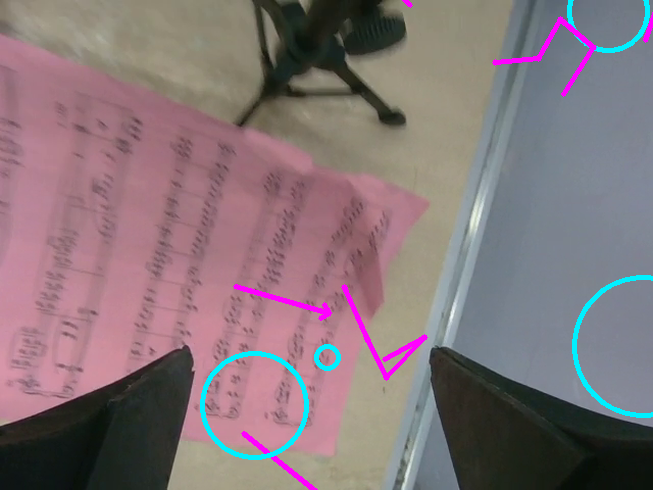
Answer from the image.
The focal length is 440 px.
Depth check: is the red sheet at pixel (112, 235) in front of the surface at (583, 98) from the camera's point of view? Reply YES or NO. YES
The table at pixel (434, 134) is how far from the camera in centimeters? It's roughly 34.1 cm from the lens.
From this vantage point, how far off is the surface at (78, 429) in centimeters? Estimated at 7.4 cm.
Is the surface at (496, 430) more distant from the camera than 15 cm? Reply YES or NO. NO
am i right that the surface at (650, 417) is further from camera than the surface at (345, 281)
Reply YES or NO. NO
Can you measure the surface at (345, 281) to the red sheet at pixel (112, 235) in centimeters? The distance is about 15.3 cm.
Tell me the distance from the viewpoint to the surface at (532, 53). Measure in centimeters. Its depth is about 38.0 cm.
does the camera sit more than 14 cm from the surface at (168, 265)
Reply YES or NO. YES
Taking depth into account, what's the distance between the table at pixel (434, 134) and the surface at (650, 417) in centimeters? Estimated: 22.6 cm.
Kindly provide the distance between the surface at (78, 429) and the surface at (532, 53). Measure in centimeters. I'd say 42.3 cm.
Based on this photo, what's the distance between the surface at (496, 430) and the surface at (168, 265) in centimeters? Around 22.5 cm, point to point.
